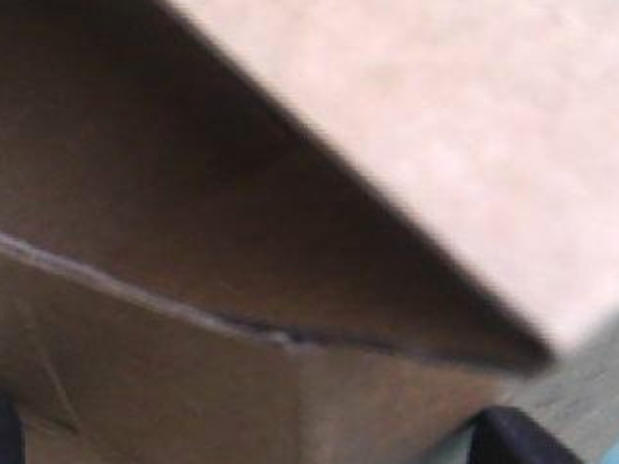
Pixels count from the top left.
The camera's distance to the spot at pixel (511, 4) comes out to 0.10 metres.
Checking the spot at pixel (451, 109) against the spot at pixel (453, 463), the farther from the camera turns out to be the spot at pixel (453, 463).
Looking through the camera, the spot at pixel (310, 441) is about 0.10 metres away.
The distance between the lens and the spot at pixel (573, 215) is 0.09 metres.
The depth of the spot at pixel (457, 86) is 0.10 metres.
